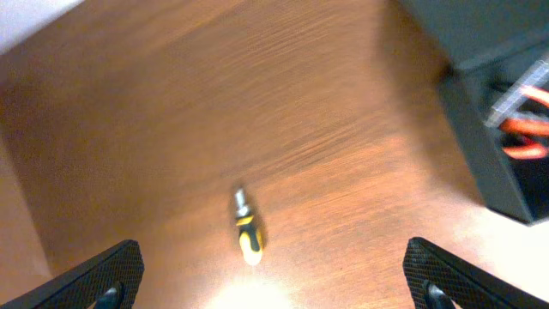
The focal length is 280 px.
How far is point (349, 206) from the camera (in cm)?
40.9
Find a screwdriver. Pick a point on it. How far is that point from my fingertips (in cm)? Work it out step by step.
Where the fingertips would meet: pixel (272, 253), depth ≈ 9.5 cm
Screwdriver: pixel (249, 232), depth ≈ 41.6 cm
Ahead = object depth - fingertip depth = 41.6 - 9.5 = 32.1 cm
Right of the fingertips ≈ -3.8 cm
Down from the fingertips ≈ 8.1 cm
Total distance = √(ahead² + right² + down²) = √(32.1² + (-3.8)² + 8.1²) = 33.3 cm
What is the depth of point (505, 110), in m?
0.347
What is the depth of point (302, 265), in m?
0.427
